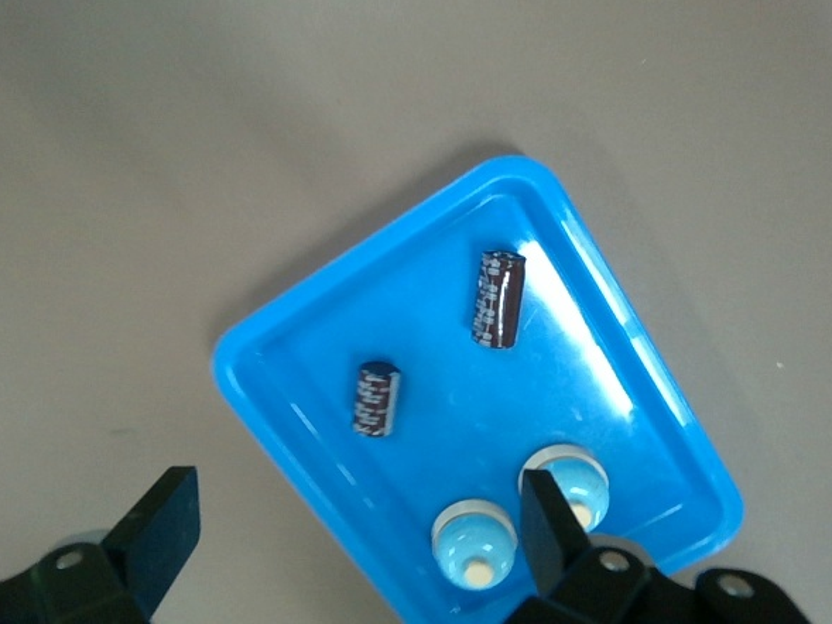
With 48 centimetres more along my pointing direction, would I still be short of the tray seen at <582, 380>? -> no
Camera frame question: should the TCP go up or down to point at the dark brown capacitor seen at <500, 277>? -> up
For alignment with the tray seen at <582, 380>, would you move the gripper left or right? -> right
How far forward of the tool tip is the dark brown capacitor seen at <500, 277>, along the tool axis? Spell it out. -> nineteen centimetres
